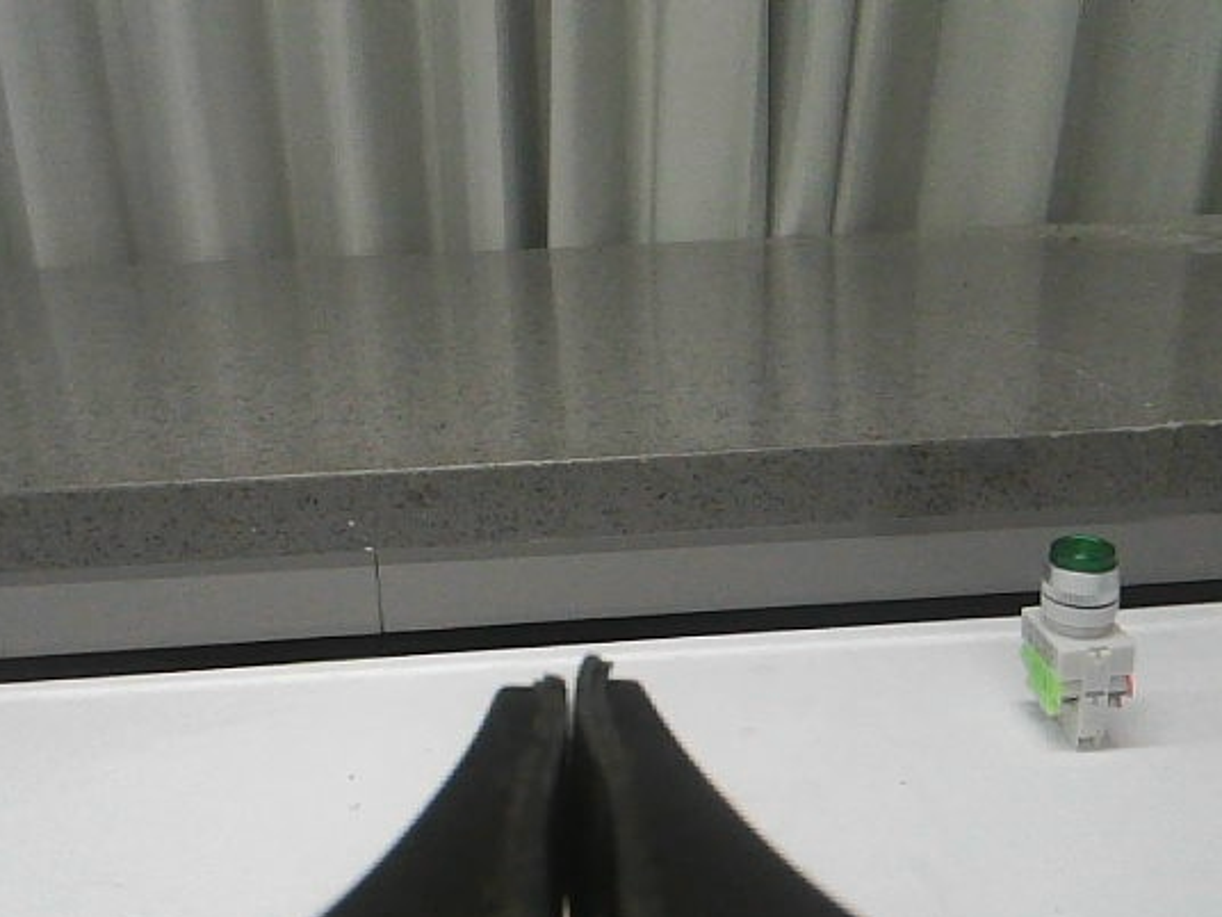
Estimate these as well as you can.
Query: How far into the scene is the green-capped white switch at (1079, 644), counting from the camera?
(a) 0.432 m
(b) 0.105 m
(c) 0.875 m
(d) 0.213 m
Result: (a) 0.432 m
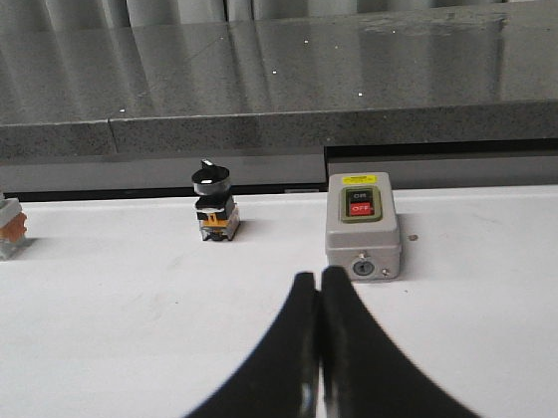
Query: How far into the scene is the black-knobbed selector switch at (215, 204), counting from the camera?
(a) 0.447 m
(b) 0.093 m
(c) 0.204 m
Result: (a) 0.447 m
